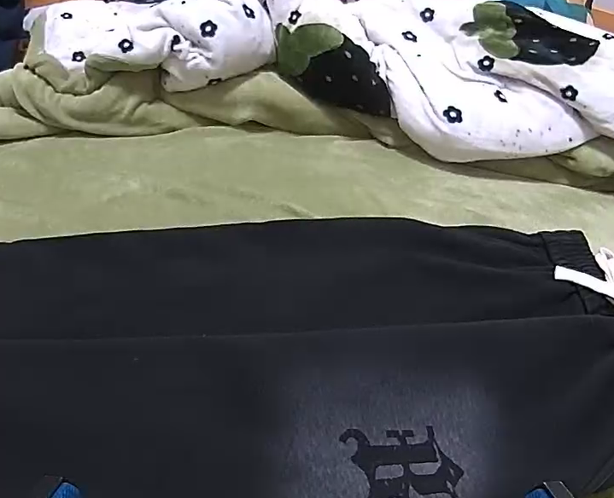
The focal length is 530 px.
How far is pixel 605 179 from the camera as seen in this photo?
70.5cm

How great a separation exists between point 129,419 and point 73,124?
619 mm

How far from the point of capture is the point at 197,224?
21.53 inches

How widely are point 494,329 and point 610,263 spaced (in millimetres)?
176

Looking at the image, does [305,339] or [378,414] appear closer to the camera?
[378,414]

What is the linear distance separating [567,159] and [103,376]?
0.674 m

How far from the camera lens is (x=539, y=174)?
71.4cm

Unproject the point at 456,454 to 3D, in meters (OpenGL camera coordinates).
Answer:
(0.092, -0.123, -0.294)

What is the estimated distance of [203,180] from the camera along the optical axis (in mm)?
635

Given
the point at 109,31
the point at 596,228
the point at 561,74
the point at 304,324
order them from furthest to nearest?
1. the point at 109,31
2. the point at 561,74
3. the point at 596,228
4. the point at 304,324

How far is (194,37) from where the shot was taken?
0.717 metres

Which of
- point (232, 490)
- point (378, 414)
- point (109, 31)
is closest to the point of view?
point (232, 490)

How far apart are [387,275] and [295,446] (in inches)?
8.41

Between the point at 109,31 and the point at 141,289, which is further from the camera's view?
the point at 109,31

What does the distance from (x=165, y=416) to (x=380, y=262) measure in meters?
0.254

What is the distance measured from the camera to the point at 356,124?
0.770 m

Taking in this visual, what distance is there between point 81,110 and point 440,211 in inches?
21.94

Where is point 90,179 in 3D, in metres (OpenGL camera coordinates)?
(-0.279, 0.098, -0.642)

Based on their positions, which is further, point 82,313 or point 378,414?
point 82,313

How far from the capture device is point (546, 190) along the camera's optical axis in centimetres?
68.8

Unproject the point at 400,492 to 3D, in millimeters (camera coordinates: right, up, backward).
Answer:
(54, -136, -271)

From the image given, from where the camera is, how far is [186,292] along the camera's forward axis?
0.443m

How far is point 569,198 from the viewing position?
675 millimetres
